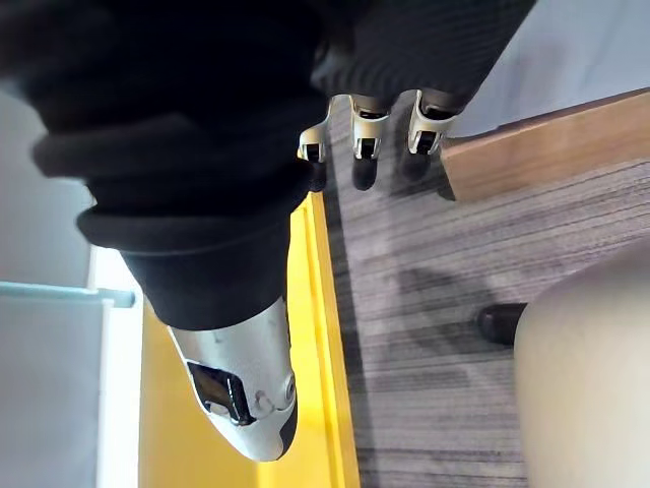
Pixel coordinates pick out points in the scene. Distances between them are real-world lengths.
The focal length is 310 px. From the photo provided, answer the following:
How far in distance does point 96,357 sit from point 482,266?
0.99 metres

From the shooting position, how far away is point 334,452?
1.391ft

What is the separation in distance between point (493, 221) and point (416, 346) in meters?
0.28

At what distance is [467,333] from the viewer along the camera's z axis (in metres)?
0.56

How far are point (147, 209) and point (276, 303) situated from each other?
0.097 ft

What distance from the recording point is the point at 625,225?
48.2 cm

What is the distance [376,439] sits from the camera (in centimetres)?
60.0

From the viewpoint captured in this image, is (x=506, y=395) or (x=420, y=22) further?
(x=506, y=395)

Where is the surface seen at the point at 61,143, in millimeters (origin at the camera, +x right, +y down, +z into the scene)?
(-35, -15, 41)

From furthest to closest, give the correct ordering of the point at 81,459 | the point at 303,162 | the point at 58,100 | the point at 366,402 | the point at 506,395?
1. the point at 81,459
2. the point at 366,402
3. the point at 506,395
4. the point at 303,162
5. the point at 58,100

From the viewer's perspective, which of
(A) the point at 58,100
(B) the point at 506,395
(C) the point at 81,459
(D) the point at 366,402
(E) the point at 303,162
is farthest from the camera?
(C) the point at 81,459

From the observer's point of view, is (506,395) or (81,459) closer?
(506,395)

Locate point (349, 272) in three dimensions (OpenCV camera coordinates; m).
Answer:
(0.070, 0.040, 0.700)

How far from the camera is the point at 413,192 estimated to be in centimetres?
66.2

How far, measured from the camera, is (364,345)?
65.1cm

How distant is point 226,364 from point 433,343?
23.37 inches

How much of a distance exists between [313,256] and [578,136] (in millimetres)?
402

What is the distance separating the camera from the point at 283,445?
0.08 meters

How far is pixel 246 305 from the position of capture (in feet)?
0.19

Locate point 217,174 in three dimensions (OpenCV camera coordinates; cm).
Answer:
(-1.5, -1.2, 4.5)

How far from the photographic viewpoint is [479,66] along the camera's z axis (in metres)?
0.07
